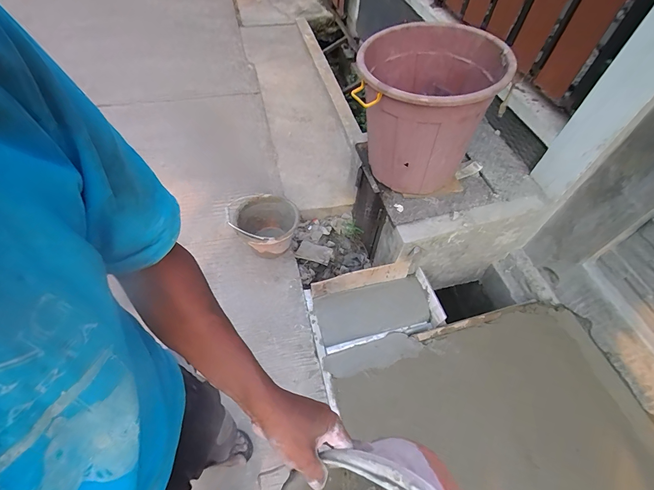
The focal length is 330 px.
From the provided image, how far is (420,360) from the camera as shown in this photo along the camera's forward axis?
46.50 inches

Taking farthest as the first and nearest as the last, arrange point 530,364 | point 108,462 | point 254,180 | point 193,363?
point 254,180
point 530,364
point 193,363
point 108,462

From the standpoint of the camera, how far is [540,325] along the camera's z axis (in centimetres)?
123.0

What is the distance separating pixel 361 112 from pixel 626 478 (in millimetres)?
2230

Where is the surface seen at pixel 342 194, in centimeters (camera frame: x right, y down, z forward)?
(8.0, -25.2, 162.7)

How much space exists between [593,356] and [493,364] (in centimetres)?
33.9

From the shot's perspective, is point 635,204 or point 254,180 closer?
point 635,204

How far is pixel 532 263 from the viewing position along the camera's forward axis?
1.39m

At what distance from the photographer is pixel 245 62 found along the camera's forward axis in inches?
91.03

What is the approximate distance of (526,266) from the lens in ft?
4.60

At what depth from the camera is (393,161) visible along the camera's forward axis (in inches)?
45.32

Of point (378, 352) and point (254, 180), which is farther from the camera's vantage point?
point (254, 180)

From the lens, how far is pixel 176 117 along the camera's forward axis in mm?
1887

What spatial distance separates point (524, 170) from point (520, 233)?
0.838 feet

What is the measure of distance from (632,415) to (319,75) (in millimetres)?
2282

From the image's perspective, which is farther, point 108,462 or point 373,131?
point 373,131

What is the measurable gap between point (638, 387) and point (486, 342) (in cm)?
46.3

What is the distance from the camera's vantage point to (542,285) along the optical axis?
1.35m

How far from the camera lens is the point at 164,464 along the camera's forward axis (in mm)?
377

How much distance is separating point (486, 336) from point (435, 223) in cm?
46.8

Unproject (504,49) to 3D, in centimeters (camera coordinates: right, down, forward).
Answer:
(57.0, -62.8, 104.5)

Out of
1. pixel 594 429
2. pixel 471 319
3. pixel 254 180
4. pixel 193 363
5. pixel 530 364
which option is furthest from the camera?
pixel 254 180

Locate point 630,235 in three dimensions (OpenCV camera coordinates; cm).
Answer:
(100.0, -3.0, 107.4)
